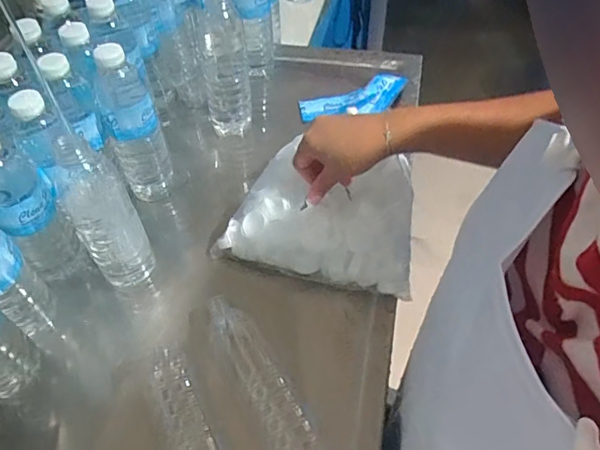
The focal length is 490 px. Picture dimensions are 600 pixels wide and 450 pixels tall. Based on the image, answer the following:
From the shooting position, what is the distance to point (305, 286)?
57.3cm

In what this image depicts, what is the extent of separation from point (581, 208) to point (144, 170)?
0.524 m

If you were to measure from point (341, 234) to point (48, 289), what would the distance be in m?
0.349

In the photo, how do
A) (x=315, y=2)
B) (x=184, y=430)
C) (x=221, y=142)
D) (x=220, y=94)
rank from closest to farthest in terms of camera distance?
(x=184, y=430)
(x=220, y=94)
(x=221, y=142)
(x=315, y=2)

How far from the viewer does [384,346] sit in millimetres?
522

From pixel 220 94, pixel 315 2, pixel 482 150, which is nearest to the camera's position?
pixel 482 150

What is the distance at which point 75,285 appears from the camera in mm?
593

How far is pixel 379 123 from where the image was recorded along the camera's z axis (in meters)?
0.510

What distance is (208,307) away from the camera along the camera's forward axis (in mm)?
524

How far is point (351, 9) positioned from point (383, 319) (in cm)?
129.7

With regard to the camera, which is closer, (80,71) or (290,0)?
(80,71)

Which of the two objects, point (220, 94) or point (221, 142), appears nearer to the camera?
point (220, 94)

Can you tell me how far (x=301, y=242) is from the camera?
549mm

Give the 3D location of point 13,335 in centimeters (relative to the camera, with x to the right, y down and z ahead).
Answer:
(-27.8, 10.7, 46.3)

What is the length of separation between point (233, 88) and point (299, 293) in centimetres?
29.4

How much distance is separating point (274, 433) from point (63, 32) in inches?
18.60

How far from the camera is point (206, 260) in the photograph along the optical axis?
597 millimetres

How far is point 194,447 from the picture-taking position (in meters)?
0.415

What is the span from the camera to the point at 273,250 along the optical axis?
56.0cm

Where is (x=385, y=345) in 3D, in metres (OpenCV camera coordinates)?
(0.089, 0.126, 0.522)

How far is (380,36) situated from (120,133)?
4.774ft

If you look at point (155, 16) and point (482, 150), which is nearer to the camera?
point (482, 150)

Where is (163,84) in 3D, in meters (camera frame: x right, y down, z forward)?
(-0.209, -0.214, 0.742)
